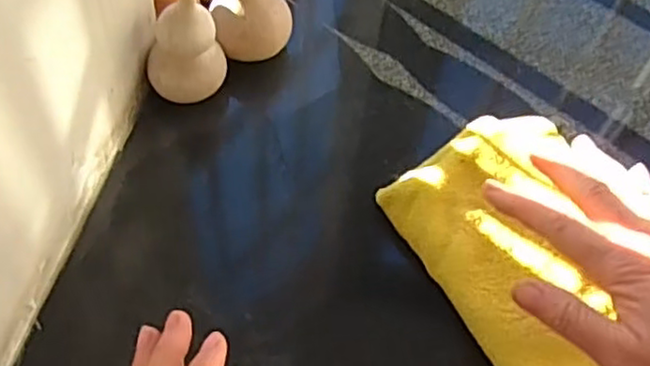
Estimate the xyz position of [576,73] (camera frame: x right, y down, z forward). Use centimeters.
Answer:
(19.0, -8.3, 51.7)

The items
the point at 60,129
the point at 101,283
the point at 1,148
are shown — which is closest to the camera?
the point at 1,148

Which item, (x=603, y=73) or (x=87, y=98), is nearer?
(x=87, y=98)

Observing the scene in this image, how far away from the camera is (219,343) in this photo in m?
0.322

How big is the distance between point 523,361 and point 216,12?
0.298m

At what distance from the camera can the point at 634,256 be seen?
0.339m

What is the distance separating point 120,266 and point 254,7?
195 mm

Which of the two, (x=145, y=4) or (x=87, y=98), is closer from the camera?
(x=87, y=98)

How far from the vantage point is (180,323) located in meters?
0.342

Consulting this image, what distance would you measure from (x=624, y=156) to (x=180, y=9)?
1.048ft

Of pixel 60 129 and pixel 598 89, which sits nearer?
pixel 60 129

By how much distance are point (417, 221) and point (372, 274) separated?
43mm

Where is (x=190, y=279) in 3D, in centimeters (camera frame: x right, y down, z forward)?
(-8.1, 5.8, 41.2)

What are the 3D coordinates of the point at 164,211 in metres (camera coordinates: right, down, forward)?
(-0.103, 0.018, 0.436)

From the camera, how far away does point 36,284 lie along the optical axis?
387mm

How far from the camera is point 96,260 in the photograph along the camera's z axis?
41.3 cm

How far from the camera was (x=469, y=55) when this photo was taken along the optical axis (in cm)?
51.9

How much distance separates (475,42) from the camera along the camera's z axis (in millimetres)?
528

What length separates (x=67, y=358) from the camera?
380 mm

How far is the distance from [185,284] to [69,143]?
0.107 m

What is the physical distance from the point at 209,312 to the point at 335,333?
74mm

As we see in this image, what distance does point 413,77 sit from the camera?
1.650 feet

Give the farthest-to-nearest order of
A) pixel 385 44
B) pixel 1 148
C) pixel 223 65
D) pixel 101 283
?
pixel 385 44, pixel 223 65, pixel 101 283, pixel 1 148
